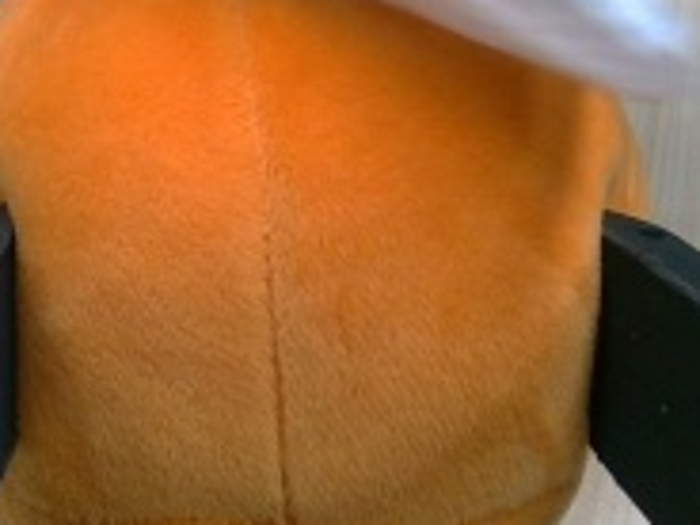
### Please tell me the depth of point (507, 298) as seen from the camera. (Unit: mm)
84mm

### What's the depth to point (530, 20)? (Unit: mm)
90mm

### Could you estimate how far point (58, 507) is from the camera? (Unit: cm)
8.1cm

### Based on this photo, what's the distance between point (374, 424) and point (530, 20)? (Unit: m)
0.046m

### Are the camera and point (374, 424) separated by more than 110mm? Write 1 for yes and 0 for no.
0

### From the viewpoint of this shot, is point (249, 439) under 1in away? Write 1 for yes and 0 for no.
0

